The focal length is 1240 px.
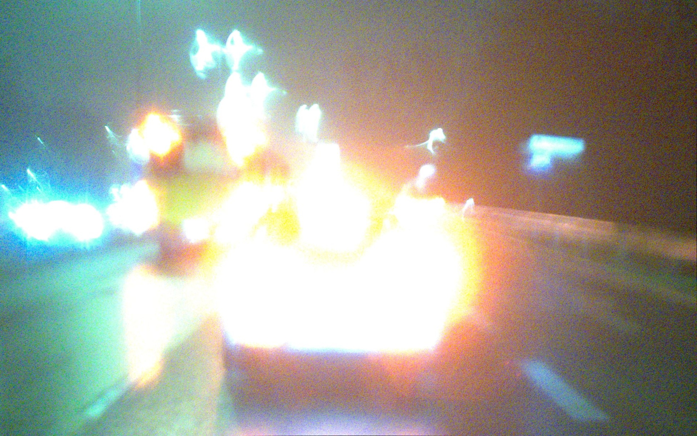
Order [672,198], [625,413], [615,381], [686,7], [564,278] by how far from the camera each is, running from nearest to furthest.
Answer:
1. [625,413]
2. [615,381]
3. [686,7]
4. [672,198]
5. [564,278]

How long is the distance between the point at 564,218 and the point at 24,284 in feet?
77.1

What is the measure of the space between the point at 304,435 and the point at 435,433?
939mm

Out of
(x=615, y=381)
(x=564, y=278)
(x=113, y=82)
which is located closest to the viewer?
(x=615, y=381)

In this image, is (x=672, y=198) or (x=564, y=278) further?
(x=564, y=278)

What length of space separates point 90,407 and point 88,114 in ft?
113

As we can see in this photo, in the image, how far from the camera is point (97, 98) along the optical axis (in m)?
42.2

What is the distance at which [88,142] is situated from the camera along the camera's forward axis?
42.4 m

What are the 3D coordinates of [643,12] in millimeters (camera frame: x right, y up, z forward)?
(5388, 3629, 22574)

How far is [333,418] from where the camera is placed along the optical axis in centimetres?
876

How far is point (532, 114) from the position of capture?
1558 inches

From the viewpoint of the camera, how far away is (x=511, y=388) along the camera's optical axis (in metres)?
9.97

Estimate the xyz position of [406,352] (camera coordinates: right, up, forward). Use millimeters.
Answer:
(437, -991, 8960)

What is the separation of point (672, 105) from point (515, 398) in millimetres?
36533

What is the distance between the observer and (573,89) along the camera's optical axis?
39522 mm

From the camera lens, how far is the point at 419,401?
29.8 ft

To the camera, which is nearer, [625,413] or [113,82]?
[625,413]

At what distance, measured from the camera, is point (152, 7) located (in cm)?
4227

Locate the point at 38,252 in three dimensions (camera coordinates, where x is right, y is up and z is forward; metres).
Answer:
(-6.40, -0.81, 25.84)

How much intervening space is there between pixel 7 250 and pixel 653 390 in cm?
1734

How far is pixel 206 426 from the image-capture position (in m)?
8.35

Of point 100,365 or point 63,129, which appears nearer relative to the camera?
point 100,365

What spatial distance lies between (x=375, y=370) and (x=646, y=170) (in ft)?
104
